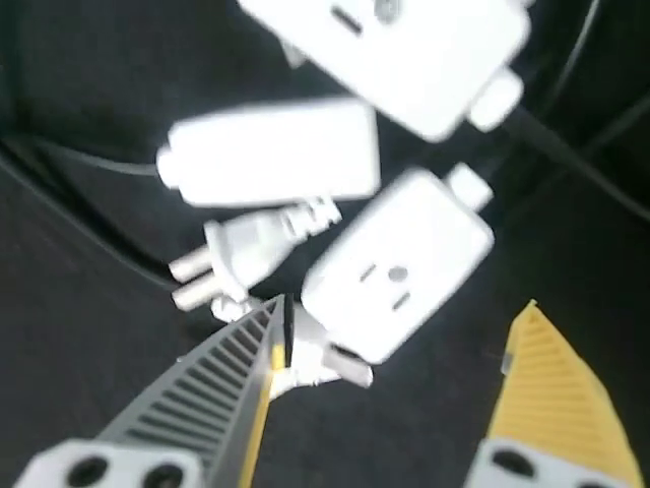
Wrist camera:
farther from camera (the spot at (x=306, y=459) vs the spot at (x=398, y=338))	spot at (x=306, y=459)
the spot at (x=23, y=239) distance to camera (inches)	6.1
distance camera to the spot at (x=514, y=64) (inches)	4.8
